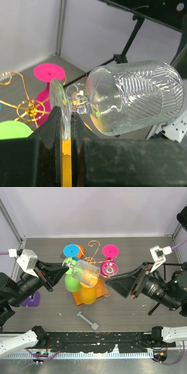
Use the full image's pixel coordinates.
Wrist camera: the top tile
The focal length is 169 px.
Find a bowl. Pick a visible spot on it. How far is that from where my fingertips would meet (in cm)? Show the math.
Where the fingertips would meet: at (68, 115), depth ≈ 14.9 cm
Bowl: at (135, 97), depth ≈ 13.6 cm
Forward = object depth − fingertip depth = 13.6 − 14.9 = -1.3 cm
Right of the fingertips ≈ 5.4 cm
Down from the fingertips ≈ -1.5 cm
Distance = √(forward² + right² + down²) = √((-1.3)² + 5.4² + (-1.5)²) = 5.8 cm
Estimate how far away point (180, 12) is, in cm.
55.0
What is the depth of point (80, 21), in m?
0.924
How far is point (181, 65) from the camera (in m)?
0.223
